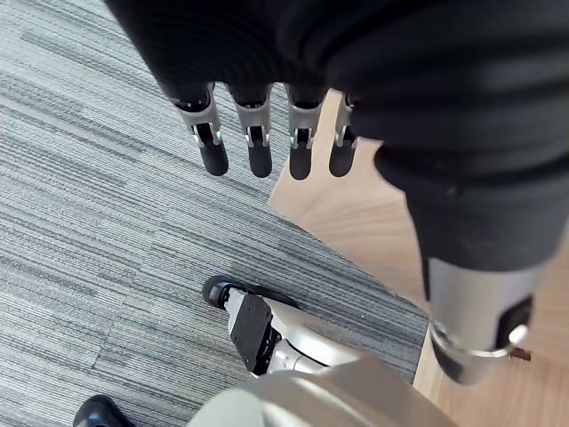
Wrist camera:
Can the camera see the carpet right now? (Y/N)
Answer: Y.
